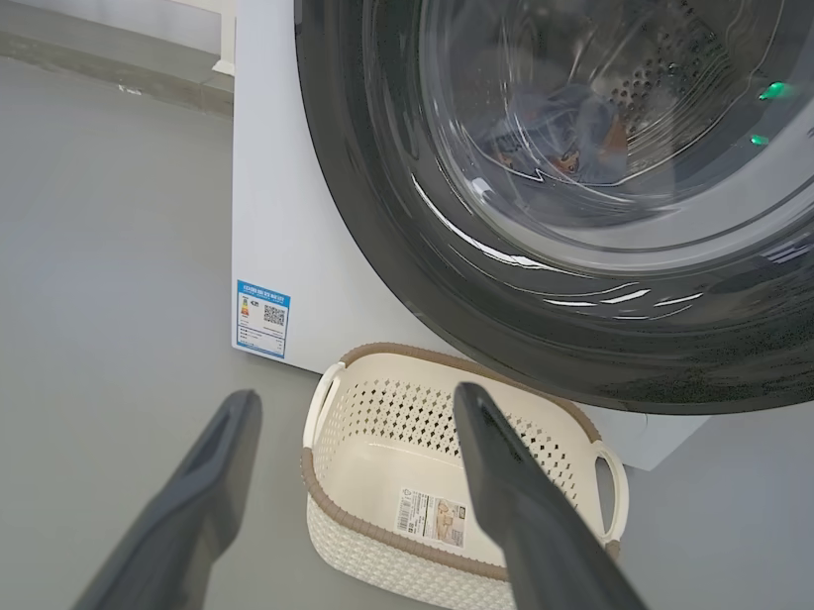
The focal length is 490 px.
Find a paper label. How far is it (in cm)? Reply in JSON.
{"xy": [432, 516], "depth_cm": 53.5}
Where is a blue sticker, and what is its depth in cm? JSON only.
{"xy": [259, 303], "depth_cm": 58.2}
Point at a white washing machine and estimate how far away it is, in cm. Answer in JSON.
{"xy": [497, 197], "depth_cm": 44.1}
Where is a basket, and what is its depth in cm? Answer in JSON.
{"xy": [387, 417], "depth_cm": 58.4}
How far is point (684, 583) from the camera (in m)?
0.530
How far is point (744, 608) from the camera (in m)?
0.522
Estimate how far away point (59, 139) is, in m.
1.012
